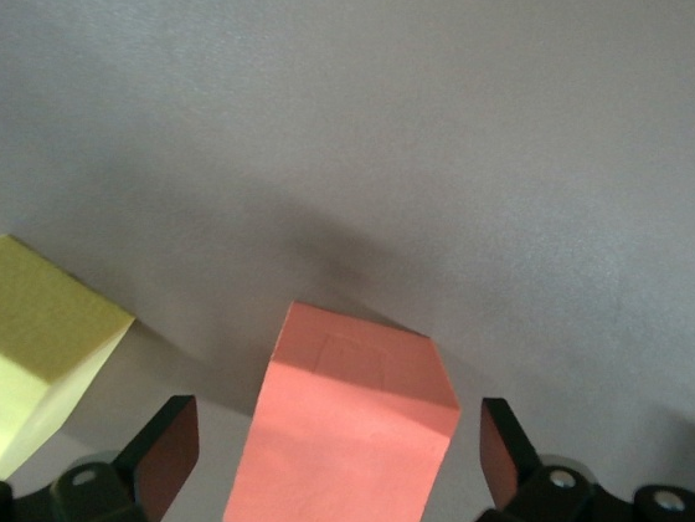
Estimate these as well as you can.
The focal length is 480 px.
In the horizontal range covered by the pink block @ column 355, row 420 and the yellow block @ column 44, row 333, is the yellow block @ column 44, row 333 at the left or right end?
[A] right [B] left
B
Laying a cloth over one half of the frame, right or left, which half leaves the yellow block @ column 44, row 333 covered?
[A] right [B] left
B
